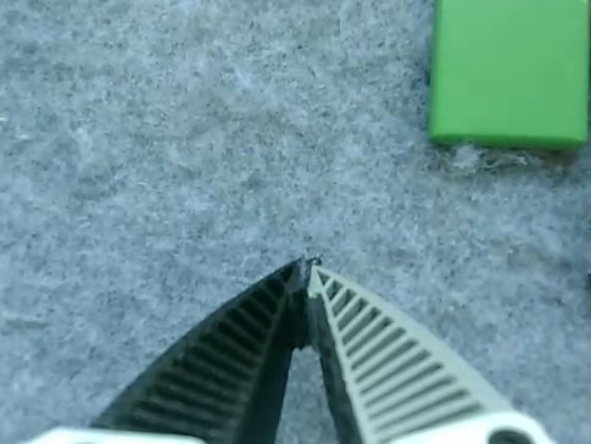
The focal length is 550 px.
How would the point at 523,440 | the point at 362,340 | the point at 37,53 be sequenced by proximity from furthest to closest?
the point at 37,53 → the point at 362,340 → the point at 523,440

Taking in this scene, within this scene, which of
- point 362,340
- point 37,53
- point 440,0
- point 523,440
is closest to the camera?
point 523,440

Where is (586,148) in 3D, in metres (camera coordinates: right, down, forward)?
(0.068, -0.017, 0.124)

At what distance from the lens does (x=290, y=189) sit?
5.26 inches

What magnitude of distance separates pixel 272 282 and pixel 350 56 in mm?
58

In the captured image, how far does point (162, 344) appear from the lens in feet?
0.449

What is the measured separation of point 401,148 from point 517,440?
0.073m

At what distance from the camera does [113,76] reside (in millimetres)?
141

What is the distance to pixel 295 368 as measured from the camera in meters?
0.131

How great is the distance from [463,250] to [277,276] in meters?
0.044

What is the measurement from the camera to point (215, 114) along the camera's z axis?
0.137 m

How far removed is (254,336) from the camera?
0.105 meters

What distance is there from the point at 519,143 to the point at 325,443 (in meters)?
0.082

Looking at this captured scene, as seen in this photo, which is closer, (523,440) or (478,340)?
(523,440)

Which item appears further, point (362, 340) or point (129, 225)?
point (129, 225)

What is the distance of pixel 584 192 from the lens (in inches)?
4.88

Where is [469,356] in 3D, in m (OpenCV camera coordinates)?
(0.040, 0.031, 0.127)

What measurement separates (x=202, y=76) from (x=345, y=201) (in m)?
0.048

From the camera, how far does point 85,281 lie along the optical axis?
0.458 ft

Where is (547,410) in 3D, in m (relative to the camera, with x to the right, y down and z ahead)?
(0.057, 0.043, 0.124)

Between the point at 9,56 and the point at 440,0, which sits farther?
the point at 9,56

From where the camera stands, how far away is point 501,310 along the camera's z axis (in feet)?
0.413
